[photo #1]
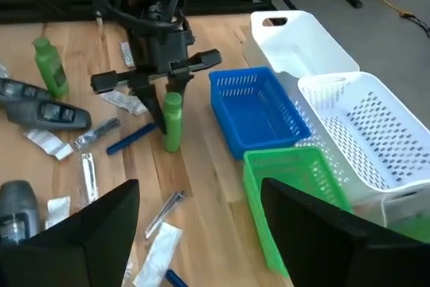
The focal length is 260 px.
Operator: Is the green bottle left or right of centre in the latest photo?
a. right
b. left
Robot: b
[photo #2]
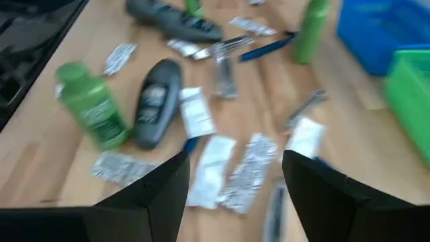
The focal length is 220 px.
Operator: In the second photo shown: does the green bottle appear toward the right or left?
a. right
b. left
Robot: b
